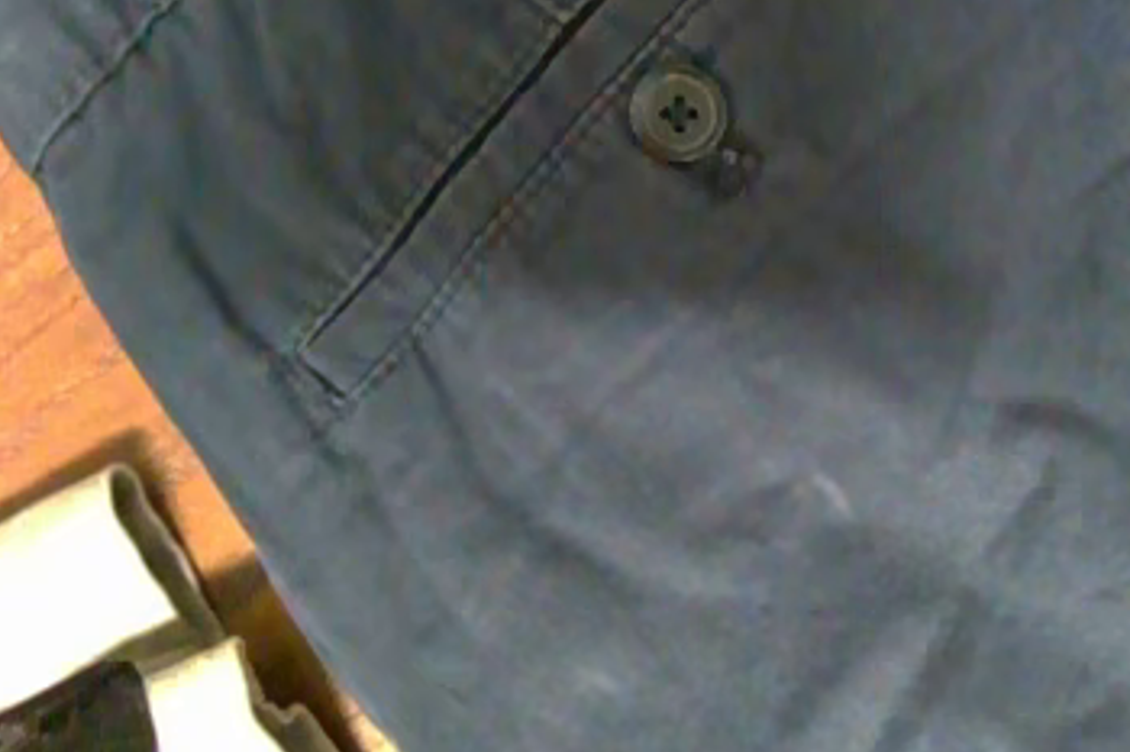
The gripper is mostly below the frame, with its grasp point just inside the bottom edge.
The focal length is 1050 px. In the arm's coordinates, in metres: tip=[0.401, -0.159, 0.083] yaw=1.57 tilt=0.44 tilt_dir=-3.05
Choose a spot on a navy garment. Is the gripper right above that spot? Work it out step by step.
Navy garment: pixel (779, 479)
Going straight down, the gripper lands at: (679, 584)
Offset right in the picture ~ 0.016 m
Offset up in the picture ~ 0.017 m
Picture right, in the arm's axes = (cos(yaw), sin(yaw)) = (cos(1.57), sin(1.57)) = (0.001, 1.000)
Picture up, in the arm's axes = (-sin(yaw), cos(yaw)) = (-1.000, 0.001)
Move = offset right * picture right + offset up * picture up = 0.016 * (0.001, 1.000) + 0.017 * (-1.000, 0.001) = (-0.017, 0.016) m
New position = tip + move = (0.401, -0.159) + (-0.017, 0.016) = (0.384, -0.143) m
Length of the move = sqrt((-0.017)**2 + 0.016**2) = 0.023 m
Lined up (within 0.02 m)? 0.023 >= 0.02, so no
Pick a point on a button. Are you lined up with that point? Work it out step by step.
Button: pixel (679, 95)
Going straight down, the gripper lands at: (679, 584)
Offset right in the picture ~ 0.000 m
Offset up in the picture ~ 0.078 m
Picture right, in the arm's axes = (cos(yaw), sin(yaw)) = (cos(1.57), sin(1.57)) = (0.001, 1.000)
Picture up, in the arm's axes = (-sin(yaw), cos(yaw)) = (-1.000, 0.001)
Move = offset right * picture right + offset up * picture up = 0.000 * (0.001, 1.000) + 0.078 * (-1.000, 0.001) = (-0.078, 0.000) m
New position = tip + move = (0.401, -0.159) + (-0.078, 0.000) = (0.323, -0.159) m
Length of the move = sqrt((-0.078)**2 + 0.000**2) = 0.078 m
Lined up (within 0.02 m)? 0.078 >= 0.02, so no
